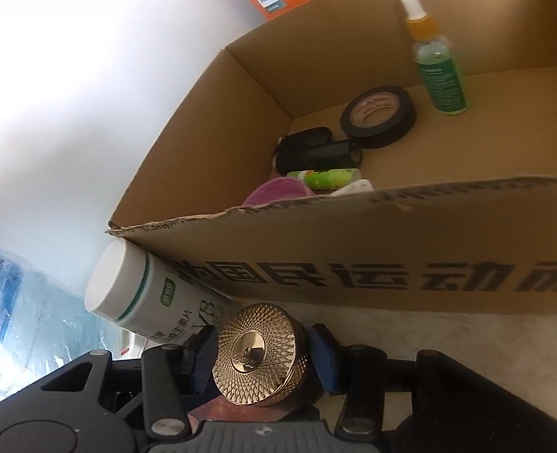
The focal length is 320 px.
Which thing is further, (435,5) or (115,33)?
(115,33)

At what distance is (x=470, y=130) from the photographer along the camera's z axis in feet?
0.629

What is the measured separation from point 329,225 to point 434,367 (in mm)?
52

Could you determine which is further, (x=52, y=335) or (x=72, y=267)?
(x=72, y=267)

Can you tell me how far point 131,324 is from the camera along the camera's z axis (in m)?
0.168

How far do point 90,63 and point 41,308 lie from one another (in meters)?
0.657

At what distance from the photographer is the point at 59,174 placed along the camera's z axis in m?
0.646

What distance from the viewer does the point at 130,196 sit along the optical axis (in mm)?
197

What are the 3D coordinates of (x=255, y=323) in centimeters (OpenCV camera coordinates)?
(-1.0, 4.5, 14.6)

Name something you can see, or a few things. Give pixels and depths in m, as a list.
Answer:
- upright green dropper bottle (439, 69): 0.180 m
- small green tube (323, 176): 0.232 m
- black key fob (309, 137): 0.276 m

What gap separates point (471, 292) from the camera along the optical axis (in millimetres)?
110

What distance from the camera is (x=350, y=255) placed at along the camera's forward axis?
4.39 inches

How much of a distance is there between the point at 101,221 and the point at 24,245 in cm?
21.0

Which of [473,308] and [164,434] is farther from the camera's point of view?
[473,308]

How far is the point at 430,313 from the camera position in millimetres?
150

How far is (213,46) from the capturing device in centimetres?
103.3

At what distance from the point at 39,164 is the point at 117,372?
75.9 centimetres

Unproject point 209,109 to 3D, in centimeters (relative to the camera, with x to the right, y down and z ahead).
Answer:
(-5.6, -9.7, 25.4)
